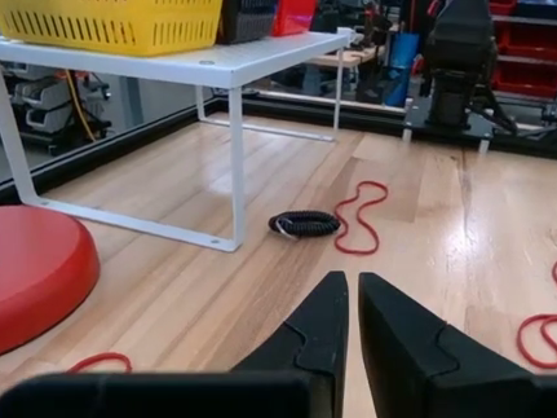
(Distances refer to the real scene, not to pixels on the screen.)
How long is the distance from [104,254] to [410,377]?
0.992ft

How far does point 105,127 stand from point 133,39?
9.553ft

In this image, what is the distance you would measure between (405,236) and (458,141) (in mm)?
293

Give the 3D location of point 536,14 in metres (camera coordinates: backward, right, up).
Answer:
(-3.341, 2.165, 1.628)

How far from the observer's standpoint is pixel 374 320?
0.275ft

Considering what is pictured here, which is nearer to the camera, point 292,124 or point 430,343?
point 430,343

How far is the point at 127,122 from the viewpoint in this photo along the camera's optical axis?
2.849m

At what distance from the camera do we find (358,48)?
2.069 metres

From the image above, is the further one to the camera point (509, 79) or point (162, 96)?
point (509, 79)

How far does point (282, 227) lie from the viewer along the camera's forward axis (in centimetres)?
34.5

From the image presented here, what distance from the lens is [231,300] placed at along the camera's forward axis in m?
0.277

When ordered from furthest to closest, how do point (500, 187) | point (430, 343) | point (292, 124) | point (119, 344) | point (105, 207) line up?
point (292, 124) > point (500, 187) > point (105, 207) > point (119, 344) > point (430, 343)

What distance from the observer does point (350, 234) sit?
0.355 m

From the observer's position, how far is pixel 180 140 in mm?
569

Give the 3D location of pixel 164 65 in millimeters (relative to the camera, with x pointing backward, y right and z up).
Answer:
(-279, -72, 92)

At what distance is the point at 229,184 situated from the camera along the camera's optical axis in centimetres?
44.6

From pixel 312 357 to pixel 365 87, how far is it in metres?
2.580

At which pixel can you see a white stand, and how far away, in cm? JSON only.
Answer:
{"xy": [158, 62], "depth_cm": 28.0}
